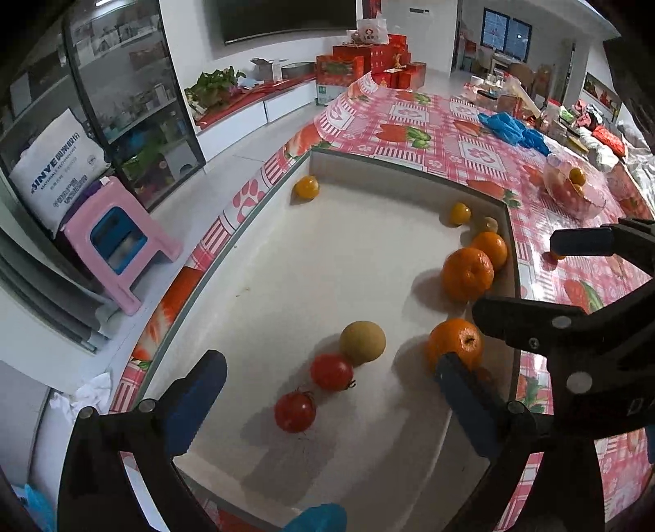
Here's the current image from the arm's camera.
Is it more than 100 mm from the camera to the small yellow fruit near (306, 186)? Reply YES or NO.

YES

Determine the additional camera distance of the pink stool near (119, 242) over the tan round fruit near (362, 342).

Something like 766 mm.

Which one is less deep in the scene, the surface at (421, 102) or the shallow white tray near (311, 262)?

The shallow white tray near (311, 262).

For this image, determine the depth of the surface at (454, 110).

Roughly 431 mm.

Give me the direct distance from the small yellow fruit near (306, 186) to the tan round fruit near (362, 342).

They're about 163 mm apart.

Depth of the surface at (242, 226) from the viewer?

The camera is 181 mm from the surface at (242, 226).

